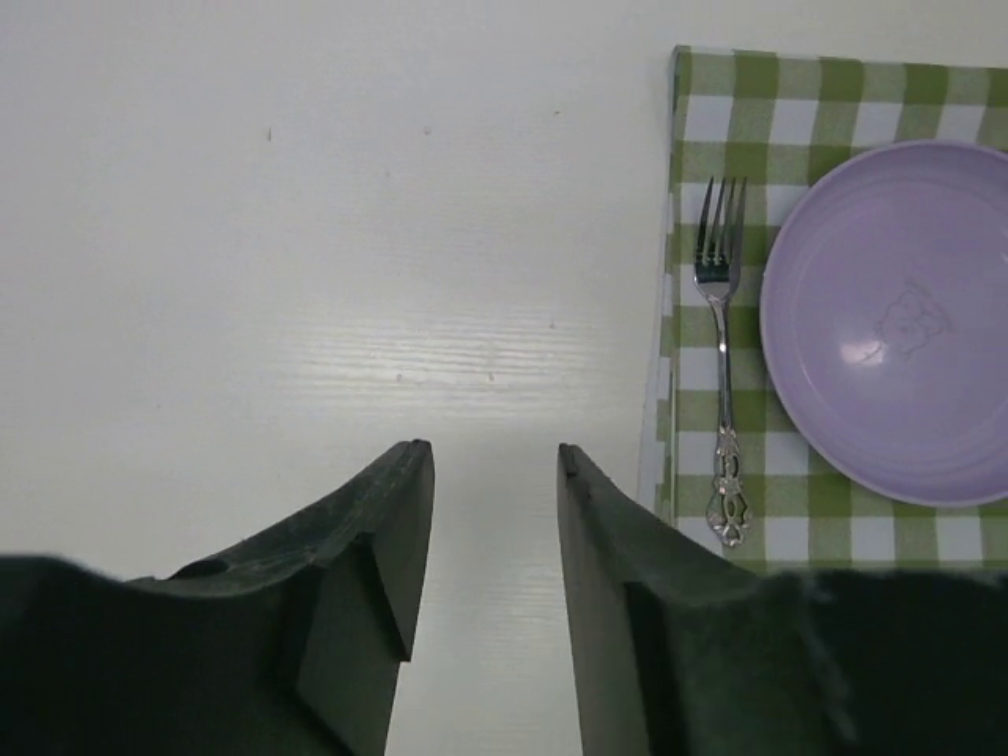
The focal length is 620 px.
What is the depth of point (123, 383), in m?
0.346
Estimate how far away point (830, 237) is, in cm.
34.7
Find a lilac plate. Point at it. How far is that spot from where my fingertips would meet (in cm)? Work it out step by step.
Where the fingertips would meet: pixel (491, 451), depth ≈ 15.0 cm
Lilac plate: pixel (884, 300), depth ≈ 34.9 cm
Ahead = object depth − fingertip depth = 34.9 − 15.0 = 19.9 cm
Right of the fingertips ≈ 21.8 cm
Down from the fingertips ≈ -6.4 cm
Total distance = √(ahead² + right² + down²) = √(19.9² + 21.8² + (-6.4)²) = 30.2 cm
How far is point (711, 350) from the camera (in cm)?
35.1
